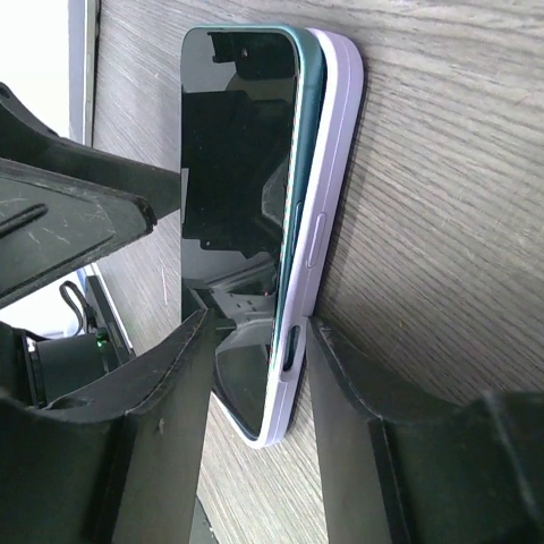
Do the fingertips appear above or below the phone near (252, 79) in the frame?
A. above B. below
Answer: B
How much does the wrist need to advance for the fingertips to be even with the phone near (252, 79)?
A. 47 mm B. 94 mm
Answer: A
